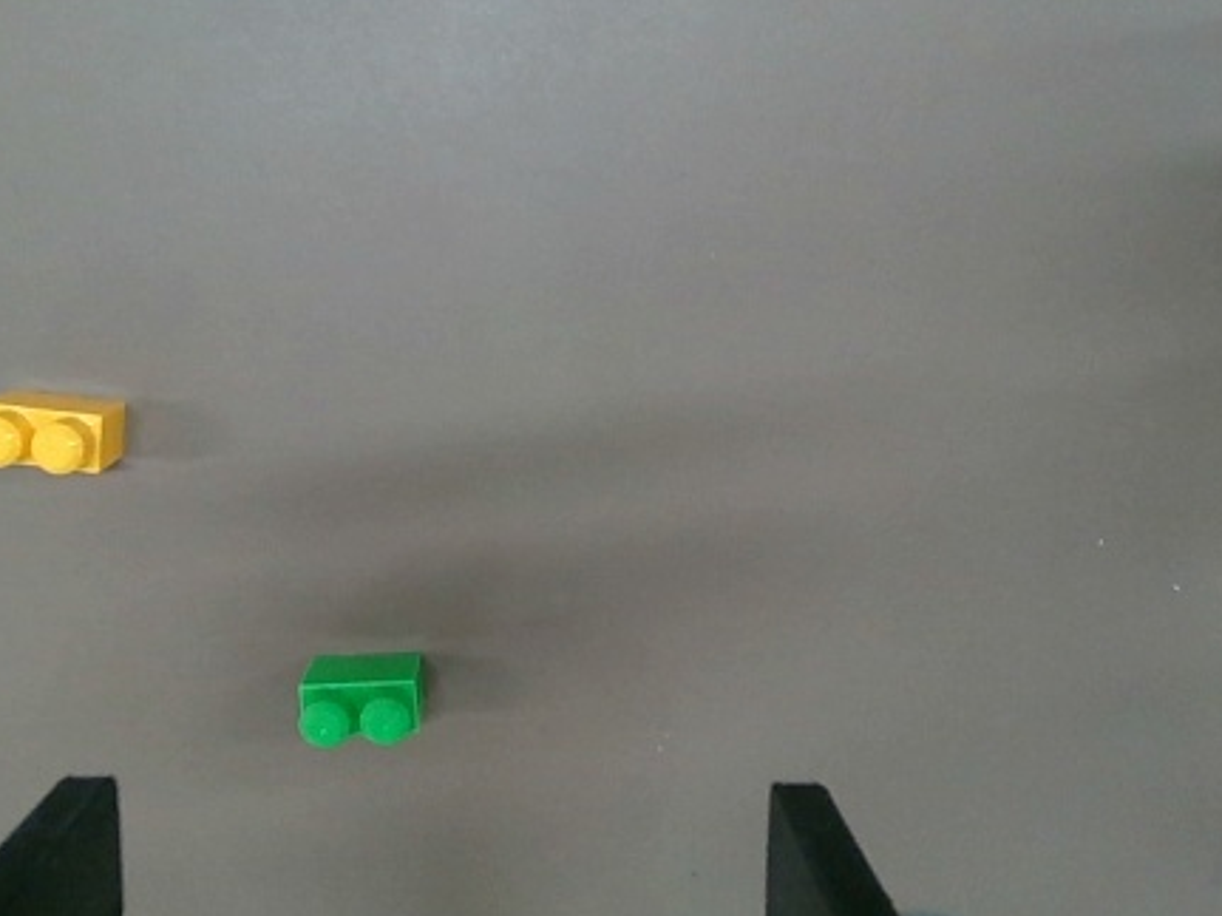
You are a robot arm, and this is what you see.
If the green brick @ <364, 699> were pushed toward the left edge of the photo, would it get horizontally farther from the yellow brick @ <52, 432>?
no
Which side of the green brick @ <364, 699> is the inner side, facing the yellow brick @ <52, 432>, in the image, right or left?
left
